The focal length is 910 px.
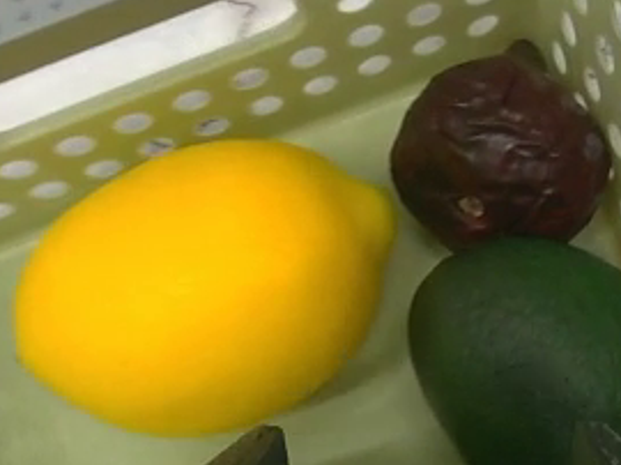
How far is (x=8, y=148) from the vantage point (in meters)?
0.218

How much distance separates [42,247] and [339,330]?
68mm

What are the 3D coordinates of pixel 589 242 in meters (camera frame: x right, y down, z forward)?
(0.074, 0.002, 0.233)

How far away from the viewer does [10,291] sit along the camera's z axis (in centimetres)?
25.9

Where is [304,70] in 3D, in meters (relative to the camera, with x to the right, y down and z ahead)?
(-0.001, -0.039, 0.227)

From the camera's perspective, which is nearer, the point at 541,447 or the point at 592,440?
the point at 592,440

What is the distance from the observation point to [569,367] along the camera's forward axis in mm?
177

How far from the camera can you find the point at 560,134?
198 millimetres

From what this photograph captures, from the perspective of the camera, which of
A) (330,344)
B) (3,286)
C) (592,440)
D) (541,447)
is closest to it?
(592,440)

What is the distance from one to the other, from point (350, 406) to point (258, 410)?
4.0cm

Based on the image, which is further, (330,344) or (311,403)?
(311,403)

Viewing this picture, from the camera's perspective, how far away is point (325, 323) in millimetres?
194

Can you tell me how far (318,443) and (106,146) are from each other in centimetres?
9.0

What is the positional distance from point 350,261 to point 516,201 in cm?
4.0

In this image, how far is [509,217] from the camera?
0.669 ft

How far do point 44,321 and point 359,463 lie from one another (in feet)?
0.279

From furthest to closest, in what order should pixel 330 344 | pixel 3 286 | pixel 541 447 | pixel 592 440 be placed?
pixel 3 286
pixel 330 344
pixel 541 447
pixel 592 440

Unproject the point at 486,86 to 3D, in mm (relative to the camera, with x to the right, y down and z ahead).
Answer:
(39, -32, 201)

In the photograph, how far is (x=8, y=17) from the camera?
0.184m

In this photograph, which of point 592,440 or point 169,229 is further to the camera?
point 169,229

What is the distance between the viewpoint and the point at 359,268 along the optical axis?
200 mm

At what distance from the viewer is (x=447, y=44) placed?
235mm

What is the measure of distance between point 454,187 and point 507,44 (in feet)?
0.189
